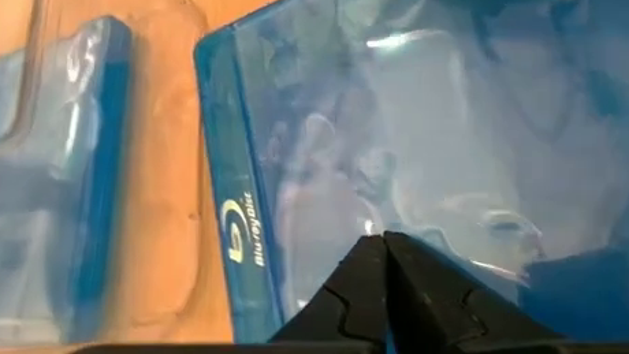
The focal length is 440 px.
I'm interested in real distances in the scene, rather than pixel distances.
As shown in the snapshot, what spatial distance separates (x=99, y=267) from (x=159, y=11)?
3.75 inches

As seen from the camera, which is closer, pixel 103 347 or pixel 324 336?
pixel 103 347

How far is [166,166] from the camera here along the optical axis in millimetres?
154

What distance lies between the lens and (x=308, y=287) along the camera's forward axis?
119 millimetres

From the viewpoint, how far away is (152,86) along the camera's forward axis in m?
0.16

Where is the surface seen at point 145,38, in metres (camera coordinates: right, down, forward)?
(-0.062, -0.051, 0.166)

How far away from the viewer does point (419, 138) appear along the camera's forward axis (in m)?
0.11

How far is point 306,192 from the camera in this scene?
121mm

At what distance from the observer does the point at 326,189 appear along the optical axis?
119 millimetres

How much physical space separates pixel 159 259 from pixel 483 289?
0.11m

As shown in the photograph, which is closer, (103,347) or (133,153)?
(103,347)

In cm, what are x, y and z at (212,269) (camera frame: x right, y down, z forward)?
(-3.1, 2.9, 14.0)

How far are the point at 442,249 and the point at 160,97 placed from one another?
11.1 cm

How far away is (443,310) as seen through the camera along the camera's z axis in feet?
0.22

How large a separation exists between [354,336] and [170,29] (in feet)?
0.46

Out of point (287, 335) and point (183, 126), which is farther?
point (183, 126)

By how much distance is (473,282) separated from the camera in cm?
7.6

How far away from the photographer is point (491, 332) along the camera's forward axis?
0.195ft

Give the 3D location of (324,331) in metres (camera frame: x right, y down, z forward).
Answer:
(0.001, 0.021, 0.061)

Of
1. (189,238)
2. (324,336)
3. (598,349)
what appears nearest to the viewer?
(598,349)

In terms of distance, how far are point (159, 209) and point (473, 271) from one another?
104 millimetres

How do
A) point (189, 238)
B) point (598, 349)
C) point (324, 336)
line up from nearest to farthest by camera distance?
point (598, 349) < point (324, 336) < point (189, 238)

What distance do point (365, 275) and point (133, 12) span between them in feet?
0.47
